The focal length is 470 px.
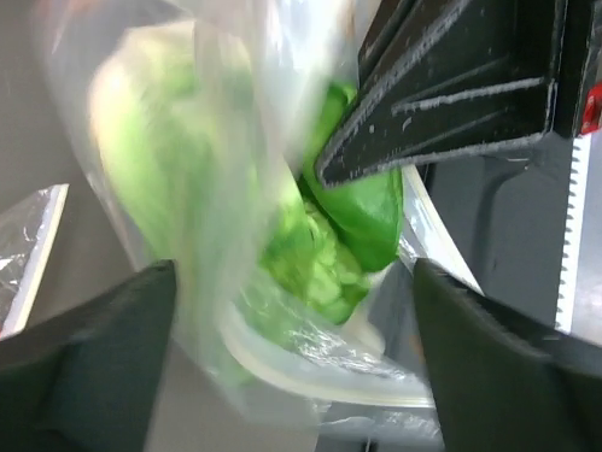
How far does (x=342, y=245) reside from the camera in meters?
0.19

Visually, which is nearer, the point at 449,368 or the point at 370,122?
the point at 449,368

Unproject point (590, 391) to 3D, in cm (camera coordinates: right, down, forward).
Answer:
(3.7, 2.1, 6.1)

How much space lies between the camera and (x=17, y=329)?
272mm

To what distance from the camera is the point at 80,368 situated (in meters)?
0.08

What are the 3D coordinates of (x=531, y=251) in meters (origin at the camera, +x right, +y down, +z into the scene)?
(0.180, 0.020, 0.372)

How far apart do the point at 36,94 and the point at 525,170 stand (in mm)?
394

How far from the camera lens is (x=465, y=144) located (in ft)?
0.54

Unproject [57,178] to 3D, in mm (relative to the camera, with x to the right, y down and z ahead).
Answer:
(-181, -35, 342)

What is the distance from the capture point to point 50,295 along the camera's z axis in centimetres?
32.3

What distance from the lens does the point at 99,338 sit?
91 millimetres

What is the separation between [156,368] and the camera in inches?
5.12

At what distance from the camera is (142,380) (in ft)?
0.39

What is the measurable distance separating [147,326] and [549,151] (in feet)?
1.25

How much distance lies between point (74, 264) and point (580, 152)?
0.41 meters

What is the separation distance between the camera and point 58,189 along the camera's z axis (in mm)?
297

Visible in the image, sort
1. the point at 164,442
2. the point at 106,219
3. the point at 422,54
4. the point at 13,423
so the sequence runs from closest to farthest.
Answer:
the point at 13,423
the point at 422,54
the point at 164,442
the point at 106,219

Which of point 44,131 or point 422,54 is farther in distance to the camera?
point 44,131

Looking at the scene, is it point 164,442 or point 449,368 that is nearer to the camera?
point 449,368

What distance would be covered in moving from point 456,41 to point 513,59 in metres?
0.02

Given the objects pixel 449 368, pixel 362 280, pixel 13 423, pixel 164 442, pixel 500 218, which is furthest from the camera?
pixel 500 218

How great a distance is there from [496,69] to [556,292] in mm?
274

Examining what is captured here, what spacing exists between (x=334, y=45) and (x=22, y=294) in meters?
0.24
